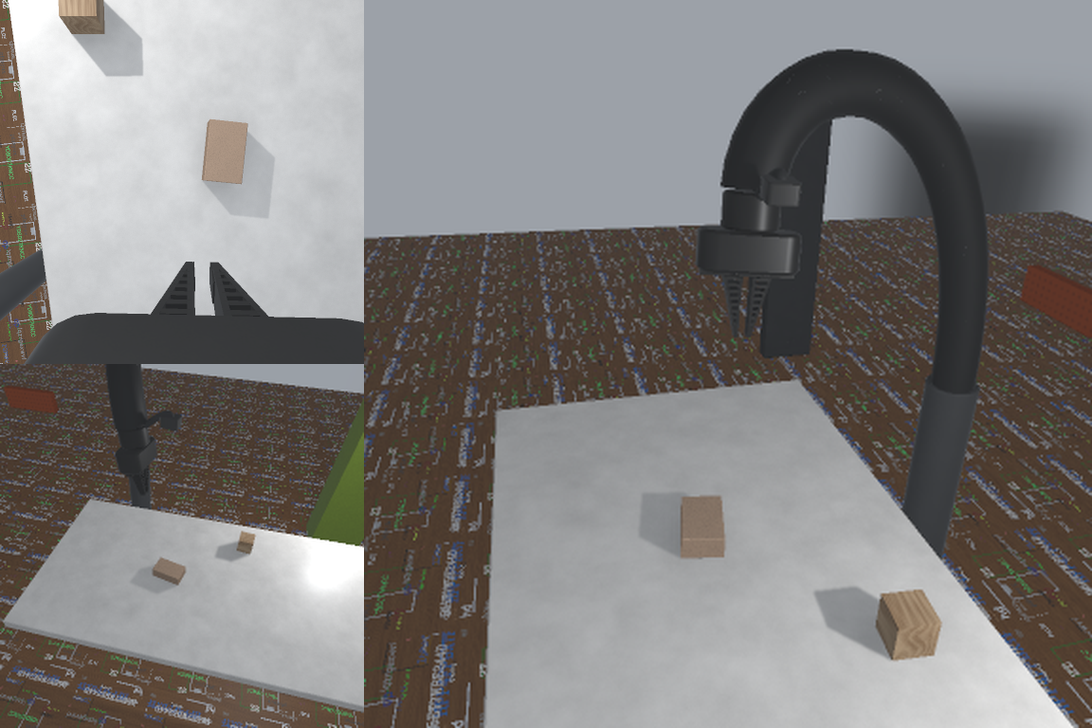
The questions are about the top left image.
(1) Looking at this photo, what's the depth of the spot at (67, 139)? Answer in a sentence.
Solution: The spot at (67, 139) sits 38.3 centimetres from the camera.
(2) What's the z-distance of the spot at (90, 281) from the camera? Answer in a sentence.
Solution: As far as I can tell, the spot at (90, 281) is 39.0 centimetres from the camera.
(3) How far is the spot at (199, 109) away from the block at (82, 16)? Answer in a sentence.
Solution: The distance separating the spot at (199, 109) and the block at (82, 16) is roughly 18.1 centimetres.
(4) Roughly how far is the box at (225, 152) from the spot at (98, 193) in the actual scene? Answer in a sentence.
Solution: A straight line from the box at (225, 152) to the spot at (98, 193) would be 18.0 centimetres long.
